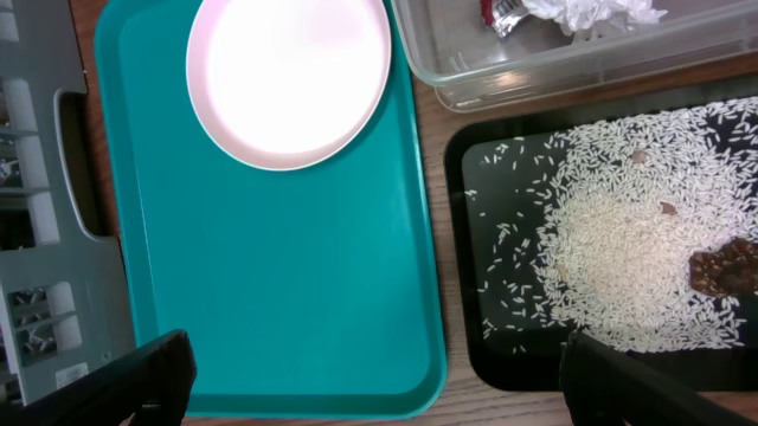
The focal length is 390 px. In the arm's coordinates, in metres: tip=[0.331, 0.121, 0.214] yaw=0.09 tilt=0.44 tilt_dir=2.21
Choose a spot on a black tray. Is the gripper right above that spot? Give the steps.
Black tray: at (712, 370)
Spot straight below the gripper: (442, 241)
Gap right in the picture ~ 0.185 m
Gap up in the picture ~ -0.083 m
Picture right, in the arm's axes = (cos(yaw), sin(yaw)) = (cos(0.09), sin(0.09)) = (0.996, 0.090)
Picture up, in the arm's axes = (-sin(yaw), cos(yaw)) = (-0.090, 0.996)
Move = gap right * picture right + gap up * picture up = 0.185 * (0.996, 0.090) + (-0.083) * (-0.090, 0.996) = (0.192, -0.066) m
New position = tip + move = (0.331, 0.121) + (0.192, -0.066) = (0.523, 0.055) m
Distance to move = sqrt(0.192**2 + (-0.066)**2) = 0.203 m
Lined up (within 0.02 m)? 0.203 >= 0.02, so no
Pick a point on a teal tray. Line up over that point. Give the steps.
Teal tray: at (280, 259)
Spot straight below the gripper: (442, 241)
Gap right in the picture ~ -0.146 m
Gap up in the picture ~ -0.023 m
Picture right, in the arm's axes = (cos(yaw), sin(yaw)) = (cos(0.09), sin(0.09)) = (0.996, 0.090)
Picture up, in the arm's axes = (-sin(yaw), cos(yaw)) = (-0.090, 0.996)
Move = gap right * picture right + gap up * picture up = -0.146 * (0.996, 0.090) + (-0.023) * (-0.090, 0.996) = (-0.143, -0.036) m
New position = tip + move = (0.331, 0.121) + (-0.143, -0.036) = (0.188, 0.085) m
Distance to move = sqrt((-0.143)**2 + (-0.036)**2) = 0.147 m
Already lined up (within 0.02 m)? 0.147 >= 0.02, so no
